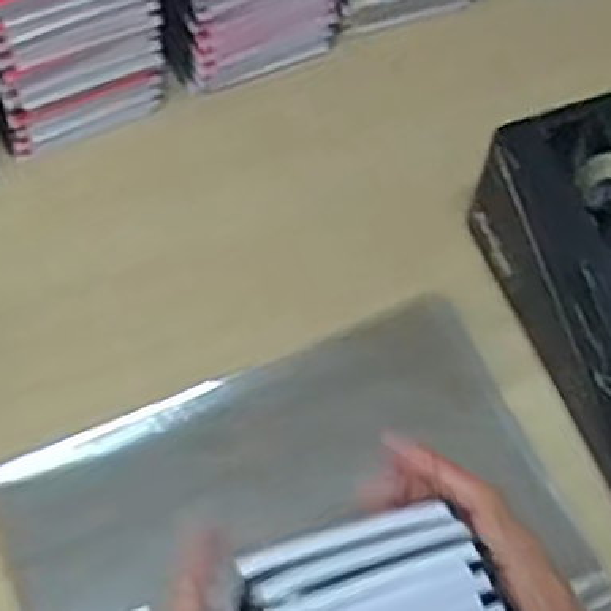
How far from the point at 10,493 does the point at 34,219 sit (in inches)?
7.18

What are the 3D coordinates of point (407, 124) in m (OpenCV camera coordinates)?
(0.062, -0.111, 0.680)

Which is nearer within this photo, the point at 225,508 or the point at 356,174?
the point at 225,508

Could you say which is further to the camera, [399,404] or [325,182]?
[325,182]

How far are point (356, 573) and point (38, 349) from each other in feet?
0.973

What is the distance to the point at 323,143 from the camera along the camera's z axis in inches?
26.67

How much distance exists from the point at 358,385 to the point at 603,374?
4.96 inches

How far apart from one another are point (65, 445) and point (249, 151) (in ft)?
0.699

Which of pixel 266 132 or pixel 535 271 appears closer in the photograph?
pixel 535 271

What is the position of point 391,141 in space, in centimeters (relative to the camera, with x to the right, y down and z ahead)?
(5.3, -10.0, 68.0)

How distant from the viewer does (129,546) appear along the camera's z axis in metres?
0.557

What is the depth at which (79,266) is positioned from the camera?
26.11 inches

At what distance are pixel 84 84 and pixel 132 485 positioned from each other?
0.725ft

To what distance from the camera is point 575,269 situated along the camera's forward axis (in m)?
0.545

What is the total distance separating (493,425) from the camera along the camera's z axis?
0.580 m

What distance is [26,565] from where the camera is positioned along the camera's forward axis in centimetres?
54.1

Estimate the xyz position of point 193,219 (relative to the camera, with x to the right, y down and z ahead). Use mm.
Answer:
(-67, -52, 675)

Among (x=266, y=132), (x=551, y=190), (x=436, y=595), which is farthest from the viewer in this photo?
(x=266, y=132)

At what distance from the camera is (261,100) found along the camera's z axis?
0.680 meters

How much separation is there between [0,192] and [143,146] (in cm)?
8.8

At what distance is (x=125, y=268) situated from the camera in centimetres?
66.9

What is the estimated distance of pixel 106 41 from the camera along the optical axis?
0.595 m

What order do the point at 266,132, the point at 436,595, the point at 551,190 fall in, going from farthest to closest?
the point at 266,132
the point at 551,190
the point at 436,595
